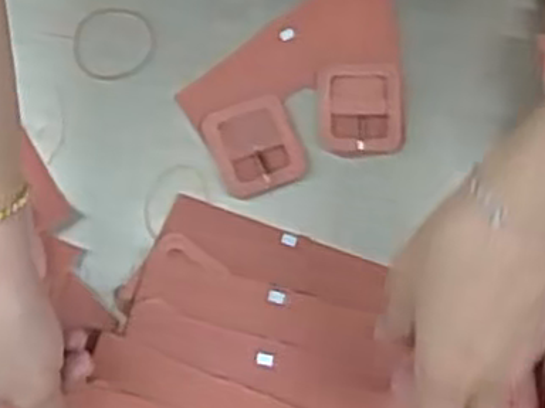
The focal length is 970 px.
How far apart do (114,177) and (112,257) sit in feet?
0.15

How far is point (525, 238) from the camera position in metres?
0.37

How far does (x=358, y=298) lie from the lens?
1.646 ft

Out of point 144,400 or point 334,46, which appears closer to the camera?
point 144,400

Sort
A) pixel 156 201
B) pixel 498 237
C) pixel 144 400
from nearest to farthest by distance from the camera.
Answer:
pixel 498 237 < pixel 144 400 < pixel 156 201

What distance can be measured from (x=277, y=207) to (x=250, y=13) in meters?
0.12

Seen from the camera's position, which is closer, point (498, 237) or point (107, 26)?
point (498, 237)

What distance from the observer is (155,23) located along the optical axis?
55.1cm

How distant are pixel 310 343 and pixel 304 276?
38mm

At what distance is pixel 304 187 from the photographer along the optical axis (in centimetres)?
53.1

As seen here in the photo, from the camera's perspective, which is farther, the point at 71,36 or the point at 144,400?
the point at 71,36

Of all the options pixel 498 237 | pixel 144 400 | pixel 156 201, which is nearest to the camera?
pixel 498 237

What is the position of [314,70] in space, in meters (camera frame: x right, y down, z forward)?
(0.024, -0.076, 0.544)

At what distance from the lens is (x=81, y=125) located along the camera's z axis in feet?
1.77

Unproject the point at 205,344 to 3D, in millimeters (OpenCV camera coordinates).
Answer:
(-34, 70, 492)

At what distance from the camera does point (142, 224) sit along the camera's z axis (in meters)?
0.53

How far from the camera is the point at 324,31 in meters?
0.55

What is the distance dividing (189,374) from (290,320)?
0.06 metres

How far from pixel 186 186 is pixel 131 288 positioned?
0.207 feet

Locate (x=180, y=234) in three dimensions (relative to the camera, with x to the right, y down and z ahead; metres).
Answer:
(-0.049, 0.016, 0.521)

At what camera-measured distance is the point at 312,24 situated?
550mm

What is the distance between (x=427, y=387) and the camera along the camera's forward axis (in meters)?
0.41

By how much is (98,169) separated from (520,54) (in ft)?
0.83
